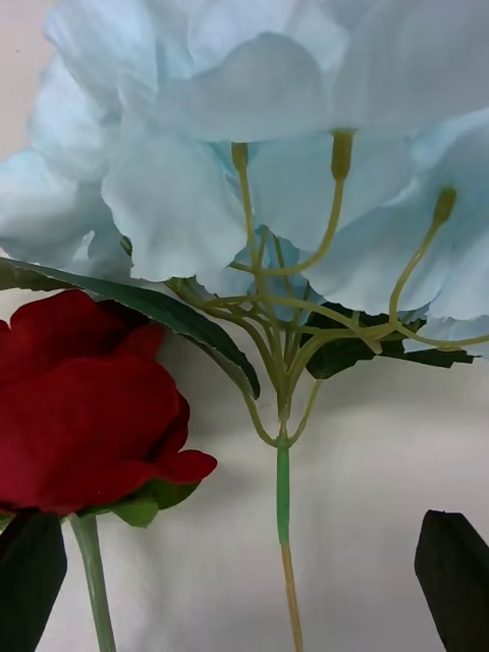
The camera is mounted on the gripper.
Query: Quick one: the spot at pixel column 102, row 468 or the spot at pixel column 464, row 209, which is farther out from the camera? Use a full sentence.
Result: Of the spot at pixel column 464, row 209 and the spot at pixel column 102, row 468, the more remote from the camera is the spot at pixel column 102, row 468.
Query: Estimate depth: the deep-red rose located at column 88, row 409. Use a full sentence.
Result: The camera sees the deep-red rose located at column 88, row 409 at a depth of 102 mm.
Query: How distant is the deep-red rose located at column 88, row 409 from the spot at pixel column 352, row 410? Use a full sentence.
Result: The Euclidean distance from the spot at pixel column 352, row 410 to the deep-red rose located at column 88, row 409 measures 109 mm.
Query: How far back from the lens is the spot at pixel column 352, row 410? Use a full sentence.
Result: The scene depth at the spot at pixel column 352, row 410 is 167 mm.
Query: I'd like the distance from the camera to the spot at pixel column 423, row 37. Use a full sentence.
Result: The z-distance from the camera to the spot at pixel column 423, row 37 is 57 mm.
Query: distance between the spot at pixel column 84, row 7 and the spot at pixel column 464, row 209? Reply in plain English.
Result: Straight-line distance, the spot at pixel column 84, row 7 to the spot at pixel column 464, row 209: 86 mm.
